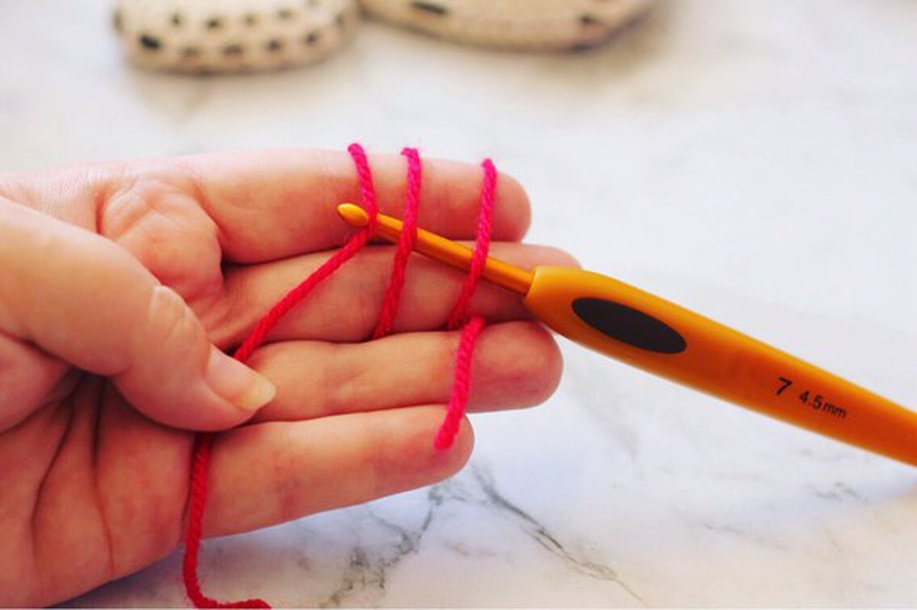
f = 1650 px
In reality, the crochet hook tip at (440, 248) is 0.5 cm wide.
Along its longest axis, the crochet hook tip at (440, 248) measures 4.3 cm.
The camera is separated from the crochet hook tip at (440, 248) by 34.2 cm.
